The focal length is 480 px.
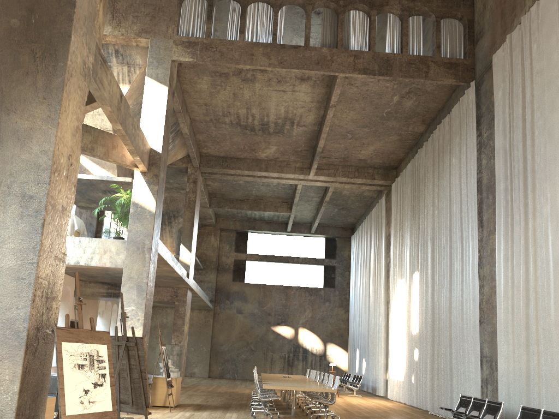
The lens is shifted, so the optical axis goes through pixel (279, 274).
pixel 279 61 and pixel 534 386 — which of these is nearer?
pixel 534 386

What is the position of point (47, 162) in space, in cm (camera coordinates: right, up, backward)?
(-227, 109, -469)

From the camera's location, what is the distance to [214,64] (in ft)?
40.9

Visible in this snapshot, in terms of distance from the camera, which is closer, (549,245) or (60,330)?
(60,330)

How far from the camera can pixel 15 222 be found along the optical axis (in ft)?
15.0

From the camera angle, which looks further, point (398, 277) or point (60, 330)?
point (398, 277)

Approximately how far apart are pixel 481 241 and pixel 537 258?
2740 millimetres

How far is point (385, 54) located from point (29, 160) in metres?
10.7

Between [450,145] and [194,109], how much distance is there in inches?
326

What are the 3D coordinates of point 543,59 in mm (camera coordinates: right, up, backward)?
(5072, 4136, -9218)

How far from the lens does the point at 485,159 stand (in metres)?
11.8

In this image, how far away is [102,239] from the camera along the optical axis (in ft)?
39.1

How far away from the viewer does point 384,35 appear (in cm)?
1818

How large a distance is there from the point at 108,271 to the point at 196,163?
5.91m

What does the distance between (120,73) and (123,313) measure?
365 inches

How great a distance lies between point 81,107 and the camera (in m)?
5.29

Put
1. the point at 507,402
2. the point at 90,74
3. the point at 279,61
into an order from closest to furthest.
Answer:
the point at 90,74 < the point at 507,402 < the point at 279,61

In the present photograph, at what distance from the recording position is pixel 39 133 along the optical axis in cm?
474

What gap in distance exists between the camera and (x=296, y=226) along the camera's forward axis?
28821mm

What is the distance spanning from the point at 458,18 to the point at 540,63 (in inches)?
193

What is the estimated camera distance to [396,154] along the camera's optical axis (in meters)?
18.5

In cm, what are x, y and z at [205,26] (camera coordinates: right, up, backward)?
(-200, 671, -1298)

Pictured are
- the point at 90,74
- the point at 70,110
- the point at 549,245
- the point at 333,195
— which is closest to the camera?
the point at 70,110
